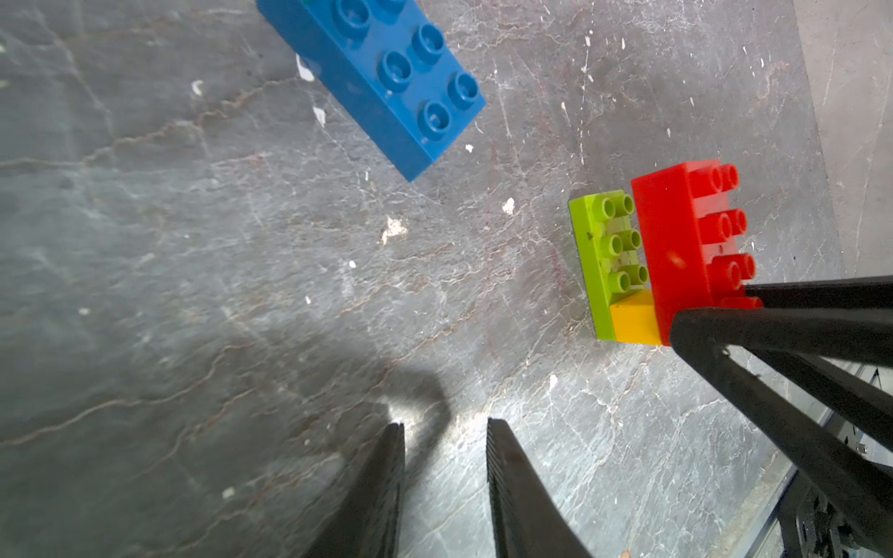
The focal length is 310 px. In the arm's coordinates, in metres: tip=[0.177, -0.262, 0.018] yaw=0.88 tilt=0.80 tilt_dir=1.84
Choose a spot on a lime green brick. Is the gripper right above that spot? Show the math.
Lime green brick: at (609, 241)
Spot straight below the gripper: (431, 434)
Gap right in the picture ≈ 0.080 m
Gap up in the picture ≈ 0.067 m
Picture right, in the arm's axes = (cos(yaw), sin(yaw)) = (cos(0.88), sin(0.88)) = (0.637, 0.771)
Picture up, in the arm's axes = (-sin(yaw), cos(yaw)) = (-0.771, 0.637)
Move = gap right × picture right + gap up × picture up = 0.080 × (0.637, 0.771) + 0.067 × (-0.771, 0.637) = (-0.001, 0.104) m
New position = tip + move = (0.177, -0.262) + (-0.001, 0.104) = (0.176, -0.158) m
Length of the move = √((-0.001)² + 0.104²) = 0.104 m
Lined up (within 0.02 m)? 0.104 ≥ 0.02, so no
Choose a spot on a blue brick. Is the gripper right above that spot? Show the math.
Blue brick: at (373, 49)
Spot straight below the gripper: (431, 434)
Gap right in the picture ≈ -0.030 m
Gap up in the picture ≈ 0.105 m
Picture right, in the arm's axes = (cos(yaw), sin(yaw)) = (cos(0.88), sin(0.88)) = (0.637, 0.771)
Picture up, in the arm's axes = (-sin(yaw), cos(yaw)) = (-0.771, 0.637)
Move = gap right × picture right + gap up × picture up = -0.030 × (0.637, 0.771) + 0.105 × (-0.771, 0.637) = (-0.100, 0.044) m
New position = tip + move = (0.177, -0.262) + (-0.100, 0.044) = (0.077, -0.218) m
Length of the move = √((-0.100)² + 0.044²) = 0.109 m
Lined up (within 0.02 m)? 0.109 ≥ 0.02, so no
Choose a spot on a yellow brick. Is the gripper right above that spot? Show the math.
Yellow brick: at (634, 316)
Spot straight below the gripper: (431, 434)
Gap right in the picture ≈ 0.084 m
Gap up in the picture ≈ 0.036 m
Picture right, in the arm's axes = (cos(yaw), sin(yaw)) = (cos(0.88), sin(0.88)) = (0.637, 0.771)
Picture up, in the arm's axes = (-sin(yaw), cos(yaw)) = (-0.771, 0.637)
Move = gap right × picture right + gap up × picture up = 0.084 × (0.637, 0.771) + 0.036 × (-0.771, 0.637) = (0.026, 0.088) m
New position = tip + move = (0.177, -0.262) + (0.026, 0.088) = (0.203, -0.174) m
Length of the move = √(0.026² + 0.088²) = 0.092 m
Lined up (within 0.02 m)? 0.092 ≥ 0.02, so no
